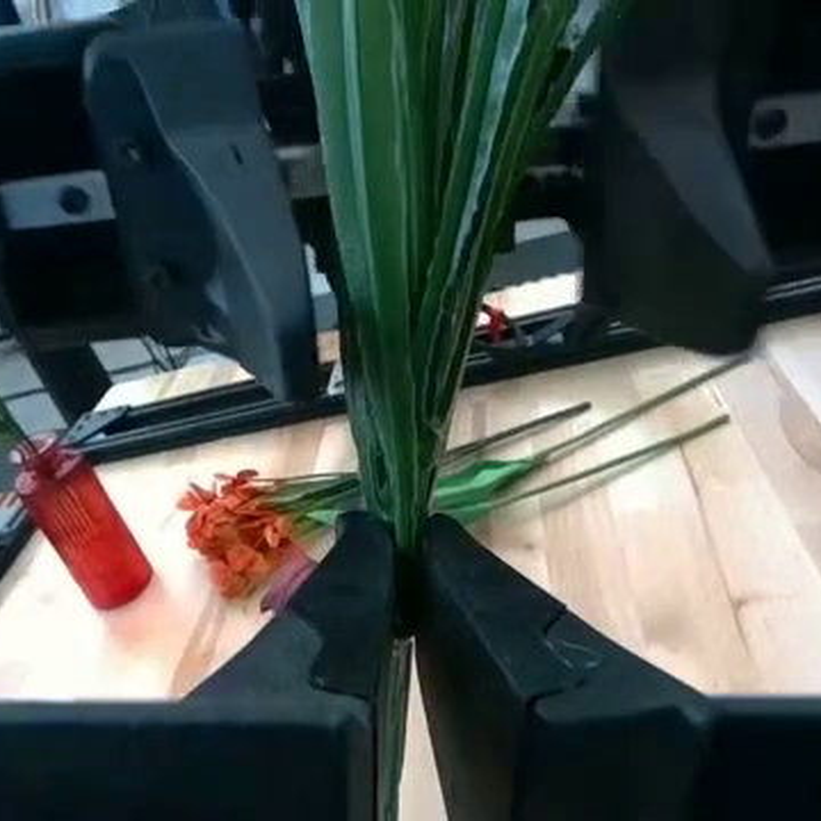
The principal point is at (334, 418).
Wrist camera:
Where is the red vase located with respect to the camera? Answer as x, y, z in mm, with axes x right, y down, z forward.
(-187, 44, 499)
